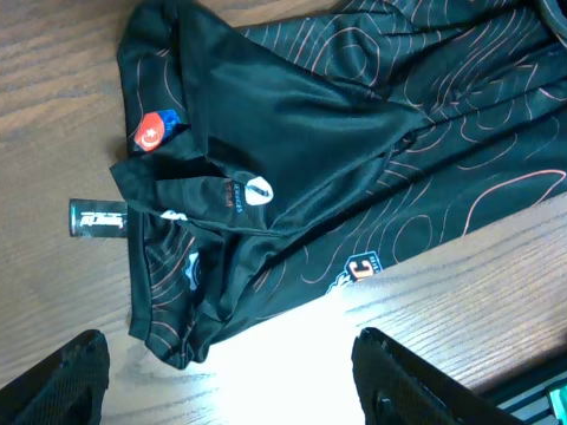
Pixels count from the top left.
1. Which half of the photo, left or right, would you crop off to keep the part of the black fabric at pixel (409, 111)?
left
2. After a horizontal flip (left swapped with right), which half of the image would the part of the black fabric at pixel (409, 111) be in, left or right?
left
